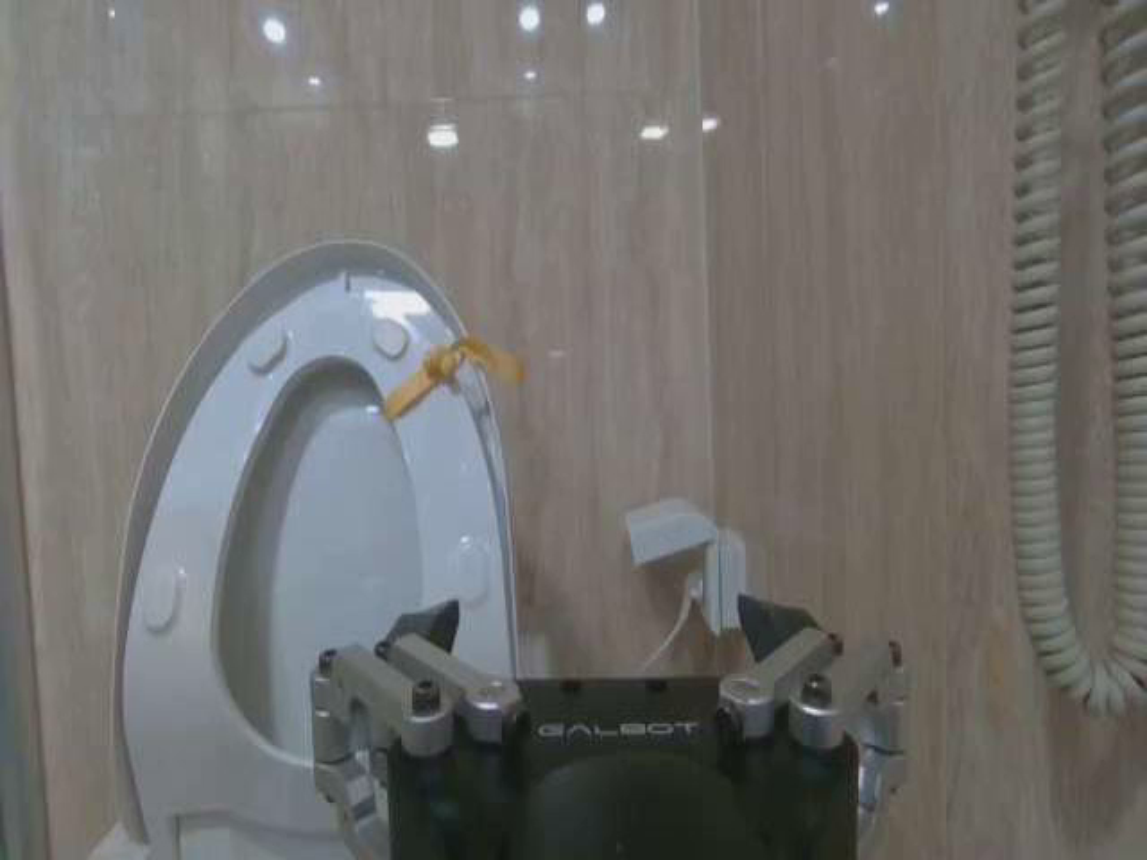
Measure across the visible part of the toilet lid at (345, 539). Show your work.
Physical size ≈ 38.8 cm
Edge pixels: (124, 549), (507, 533)
Size in pixels = √((507 − 124)² + (549 − 533)²) = 383 px
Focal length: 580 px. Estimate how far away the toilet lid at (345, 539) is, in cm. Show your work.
Depth = focal length × physical size ÷ size in pixels = 580 × 38.8 ÷ 383 = 58.8 cm
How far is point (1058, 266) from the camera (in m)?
0.294
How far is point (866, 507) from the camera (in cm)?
47.9
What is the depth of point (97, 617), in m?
0.858
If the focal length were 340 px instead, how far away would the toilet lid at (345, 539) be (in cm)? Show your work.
Depth = focal length × physical size ÷ size in pixels = 340 × 38.8 ÷ 383 = 34.4 cm
